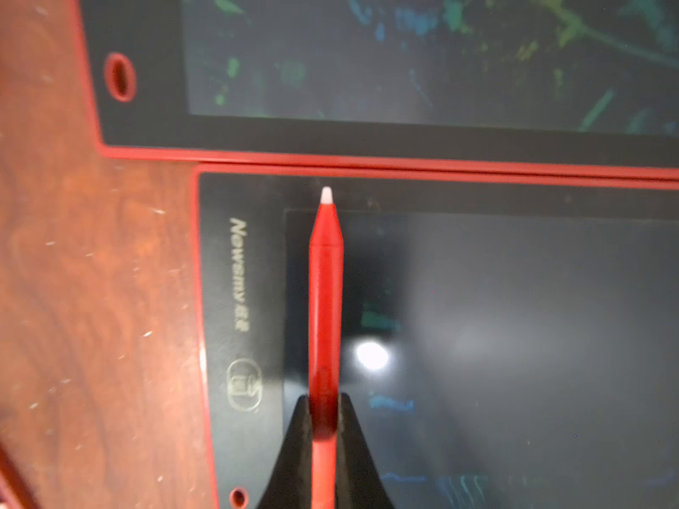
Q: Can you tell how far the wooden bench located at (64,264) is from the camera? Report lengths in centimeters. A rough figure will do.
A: ~9 cm.
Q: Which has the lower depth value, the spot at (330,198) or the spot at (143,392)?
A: The spot at (330,198).
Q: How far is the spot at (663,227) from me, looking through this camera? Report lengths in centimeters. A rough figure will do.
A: ~10 cm.
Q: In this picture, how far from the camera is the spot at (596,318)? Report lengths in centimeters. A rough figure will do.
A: ~11 cm.
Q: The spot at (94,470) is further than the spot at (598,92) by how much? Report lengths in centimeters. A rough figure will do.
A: ~2 cm.
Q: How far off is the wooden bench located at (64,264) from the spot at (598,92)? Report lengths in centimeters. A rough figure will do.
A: ~17 cm.
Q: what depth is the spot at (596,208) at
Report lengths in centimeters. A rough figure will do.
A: ~10 cm.
